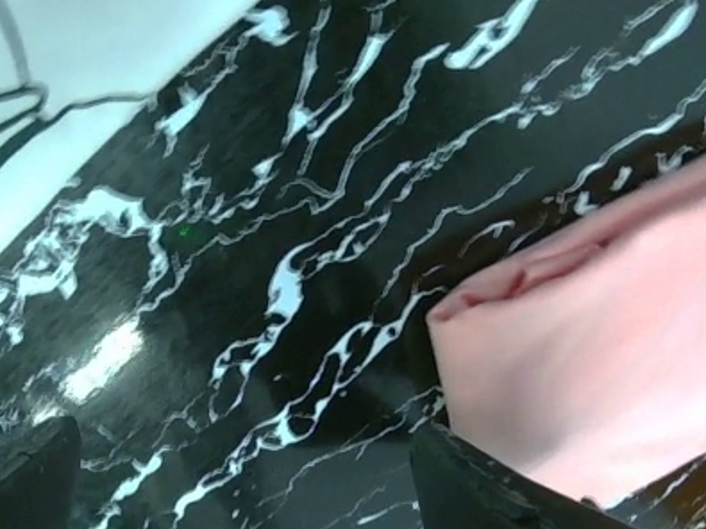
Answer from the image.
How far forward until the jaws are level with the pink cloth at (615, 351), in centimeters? About 14 cm
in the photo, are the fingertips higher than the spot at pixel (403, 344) No
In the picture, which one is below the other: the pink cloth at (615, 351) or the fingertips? The fingertips
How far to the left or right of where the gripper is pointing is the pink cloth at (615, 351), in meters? Right by 0.18 m
